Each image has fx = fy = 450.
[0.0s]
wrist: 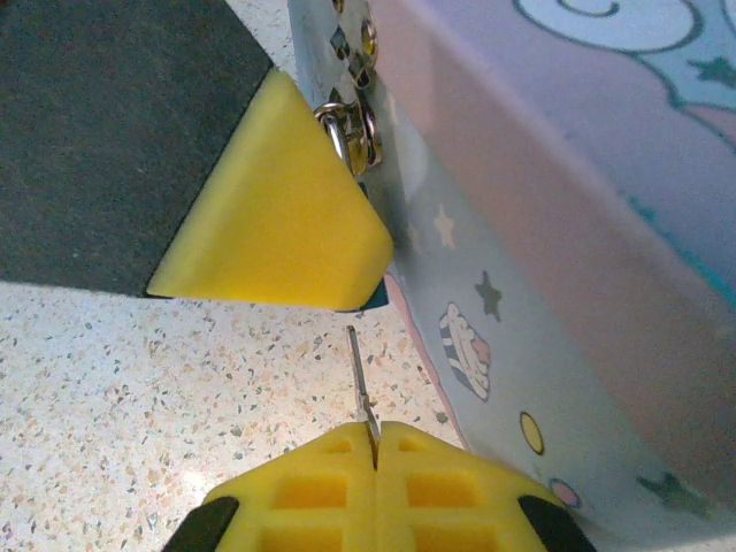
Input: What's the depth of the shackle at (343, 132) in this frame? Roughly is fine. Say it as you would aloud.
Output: eighty-eight millimetres
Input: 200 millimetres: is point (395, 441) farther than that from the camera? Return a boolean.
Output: false
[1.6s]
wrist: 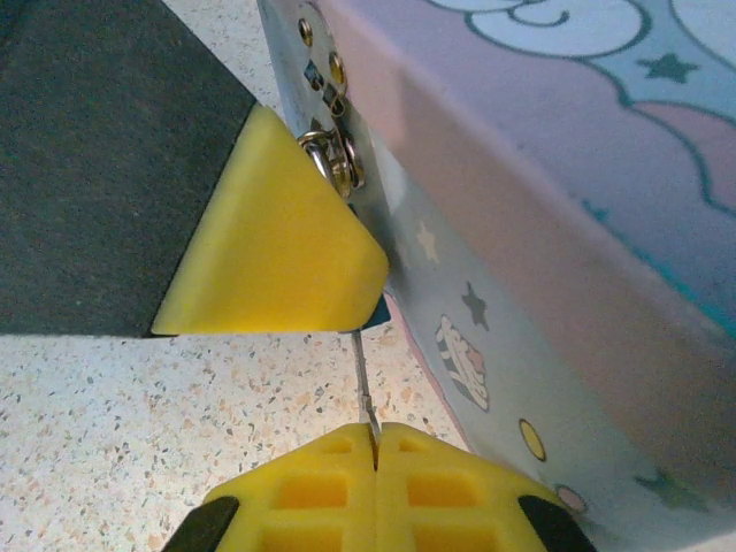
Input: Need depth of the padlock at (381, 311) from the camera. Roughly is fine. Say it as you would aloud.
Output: eighty-nine millimetres
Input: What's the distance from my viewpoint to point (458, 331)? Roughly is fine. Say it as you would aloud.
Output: seventy-seven millimetres
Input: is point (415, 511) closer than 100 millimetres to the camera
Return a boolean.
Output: true
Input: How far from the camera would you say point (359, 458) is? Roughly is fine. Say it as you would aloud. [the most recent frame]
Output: seventy-five millimetres
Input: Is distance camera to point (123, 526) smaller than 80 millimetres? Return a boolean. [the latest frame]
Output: false
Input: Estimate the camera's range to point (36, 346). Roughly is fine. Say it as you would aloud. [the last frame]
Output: two hundred eleven millimetres
